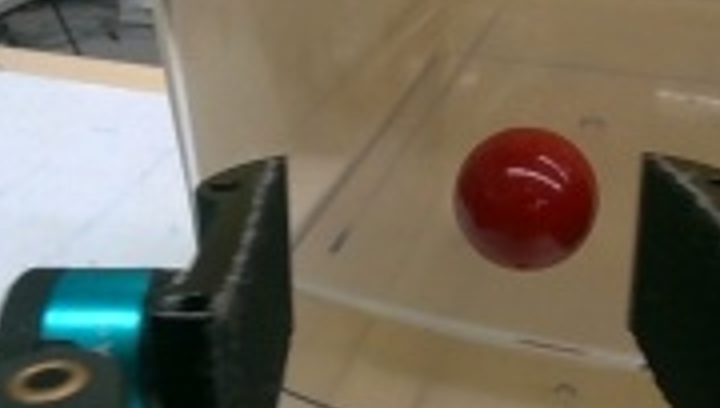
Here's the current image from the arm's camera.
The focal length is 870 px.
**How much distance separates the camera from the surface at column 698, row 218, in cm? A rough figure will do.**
9

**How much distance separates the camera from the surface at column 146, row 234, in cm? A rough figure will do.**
36

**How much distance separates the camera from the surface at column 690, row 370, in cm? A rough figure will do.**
9

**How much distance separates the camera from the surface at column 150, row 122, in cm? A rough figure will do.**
45

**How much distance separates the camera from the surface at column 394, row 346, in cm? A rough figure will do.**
26

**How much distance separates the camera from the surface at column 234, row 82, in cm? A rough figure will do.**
15

